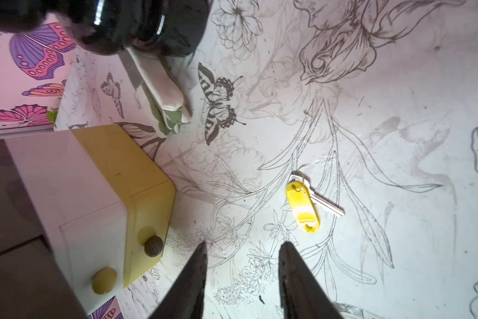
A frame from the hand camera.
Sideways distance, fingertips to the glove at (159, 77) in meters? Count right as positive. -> -0.094
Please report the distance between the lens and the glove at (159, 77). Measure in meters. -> 0.208
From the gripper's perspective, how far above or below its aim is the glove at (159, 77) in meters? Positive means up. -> 0.055
